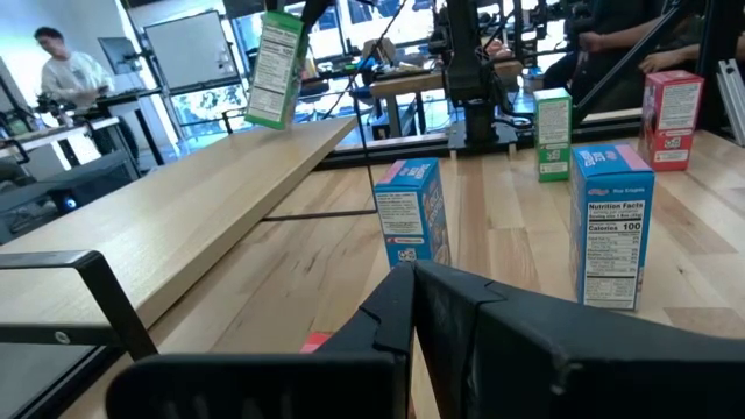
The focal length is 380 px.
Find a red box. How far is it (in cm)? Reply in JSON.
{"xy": [673, 87], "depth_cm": 46.8}
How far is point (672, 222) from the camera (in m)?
0.405
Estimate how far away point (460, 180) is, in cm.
61.9
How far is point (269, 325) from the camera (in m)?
0.379
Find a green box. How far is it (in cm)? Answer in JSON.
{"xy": [552, 99], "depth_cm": 50.1}
